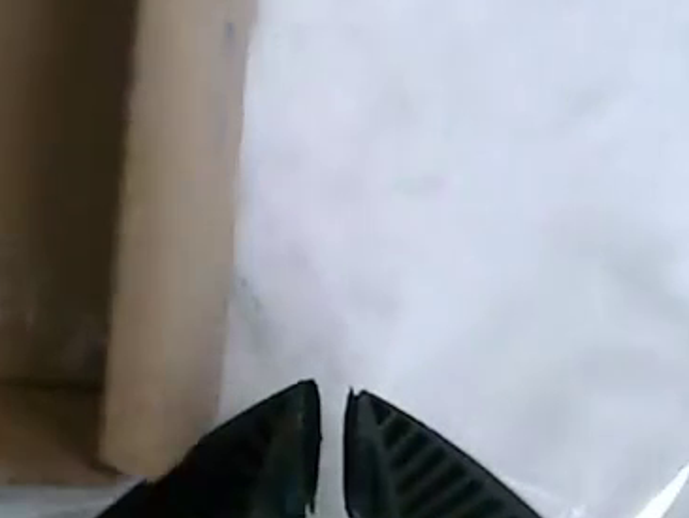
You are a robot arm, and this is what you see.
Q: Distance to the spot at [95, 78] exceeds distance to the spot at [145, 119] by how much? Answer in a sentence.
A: Depth difference is 4.4 cm.
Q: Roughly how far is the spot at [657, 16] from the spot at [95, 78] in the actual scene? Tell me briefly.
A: Around 9.9 cm.
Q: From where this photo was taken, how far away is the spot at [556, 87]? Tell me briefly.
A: 15.3 cm from the camera.
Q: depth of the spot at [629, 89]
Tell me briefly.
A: Close to 15.3 cm.
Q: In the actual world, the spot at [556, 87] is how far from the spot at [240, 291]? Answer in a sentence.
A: It's about 6.7 cm.
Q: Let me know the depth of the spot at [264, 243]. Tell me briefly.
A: Depth: 14.4 cm.
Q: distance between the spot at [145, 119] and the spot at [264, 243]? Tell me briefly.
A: About 4.2 cm, straight-line.
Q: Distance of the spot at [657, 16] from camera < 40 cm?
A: Yes.
